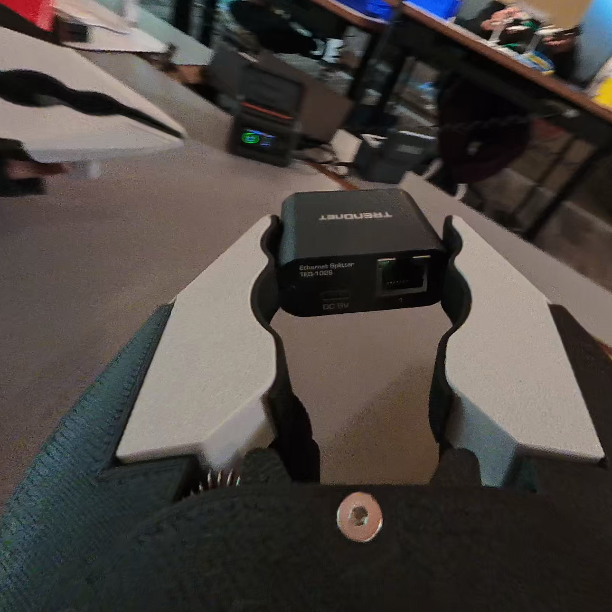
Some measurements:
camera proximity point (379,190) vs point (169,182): point (379,190)
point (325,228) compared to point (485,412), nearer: point (485,412)
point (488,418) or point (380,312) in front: point (488,418)
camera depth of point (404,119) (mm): 3289
